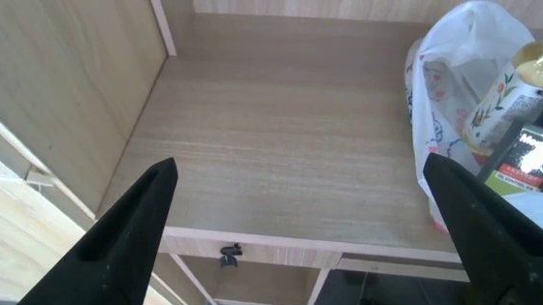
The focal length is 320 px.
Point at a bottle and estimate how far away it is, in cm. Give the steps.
Location: (542, 69)
Opposite edges: (509, 63), (542, 106)
Apparent size = sqrt((542 - 509)^2 + (106 - 63)^2) = 54 px
Actual size ≈ 5.9 cm
Depth = focal length * actual size / apparent size = 320 * 5.9 / 54 = 35.0 cm
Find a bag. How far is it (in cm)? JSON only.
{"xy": [458, 58], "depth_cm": 48.7}
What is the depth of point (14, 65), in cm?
25.4
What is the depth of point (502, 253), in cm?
8.4
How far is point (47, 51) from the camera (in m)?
0.287
